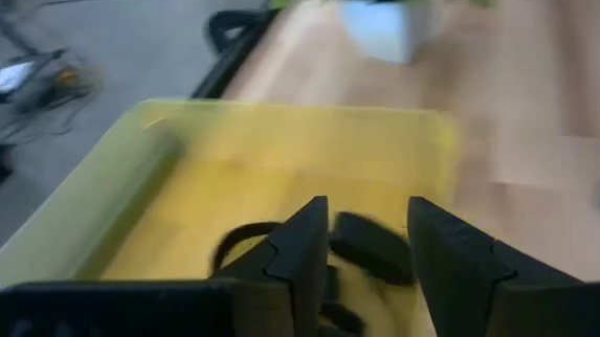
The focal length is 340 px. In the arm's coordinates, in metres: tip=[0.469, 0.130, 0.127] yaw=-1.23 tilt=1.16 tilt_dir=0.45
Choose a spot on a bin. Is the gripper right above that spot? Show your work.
Bin: pixel (263, 159)
Spot straight below the gripper: (406, 325)
Offset right in the picture: about -0.097 m
Offset up in the picture: about 0.130 m
Picture right, in the arm's axes = (cos(yaw), sin(yaw)) = (cos(-1.23), sin(-1.23)) = (0.334, -0.942)
Picture up, in the arm's axes = (-sin(yaw), cos(yaw)) = (0.942, 0.334)
Move = offset right * picture right + offset up * picture up = -0.097 * (0.334, -0.942) + 0.130 * (0.942, 0.334) = (0.090, 0.135) m
Target = tip + move = (0.469, 0.130) + (0.090, 0.135) = (0.559, 0.265) m
Distance to move = sqrt(0.090^2 + 0.135^2) = 0.162 m
Lined up (within 0.02 m)? 0.162 >= 0.02, so no
